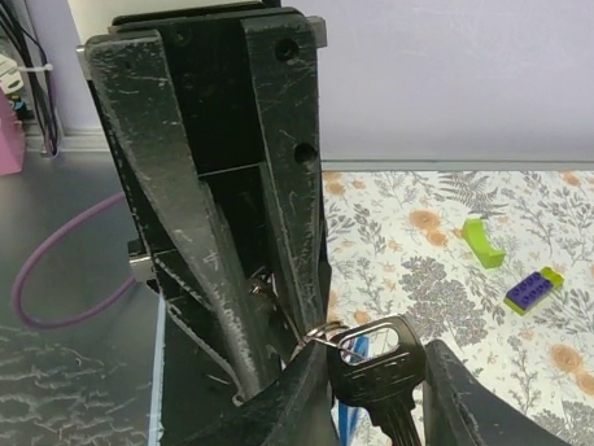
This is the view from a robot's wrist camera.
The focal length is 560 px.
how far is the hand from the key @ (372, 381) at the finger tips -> 0.5 in
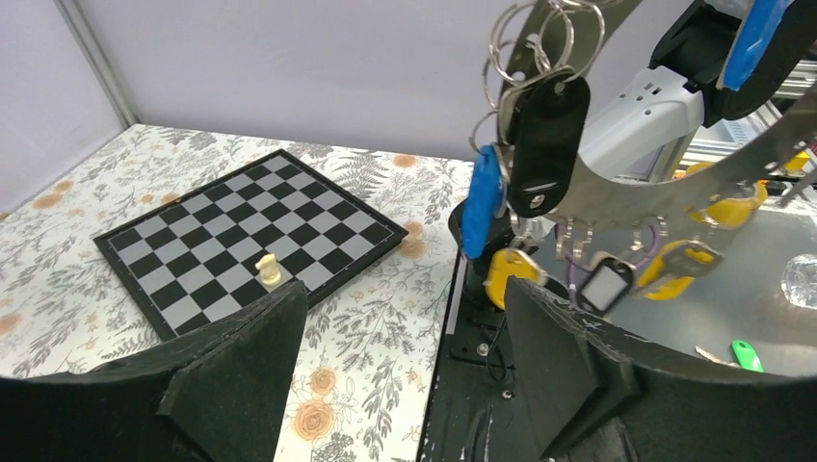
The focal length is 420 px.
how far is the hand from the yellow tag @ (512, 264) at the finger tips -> 10.0 in
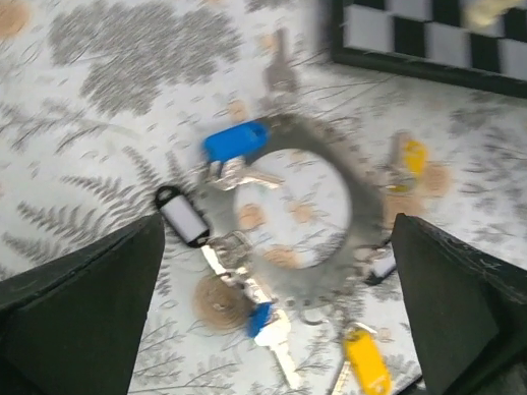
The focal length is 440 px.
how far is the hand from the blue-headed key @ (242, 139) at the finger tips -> 6.2 in
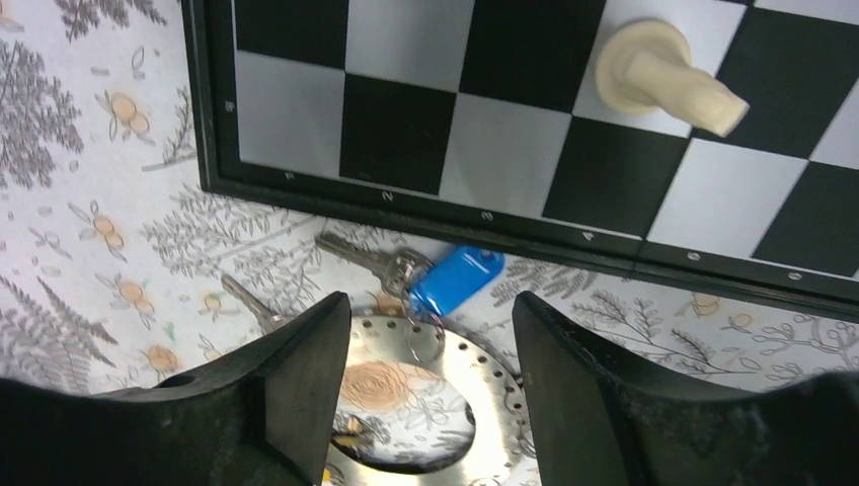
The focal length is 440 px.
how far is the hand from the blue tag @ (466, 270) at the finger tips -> 1.5 in
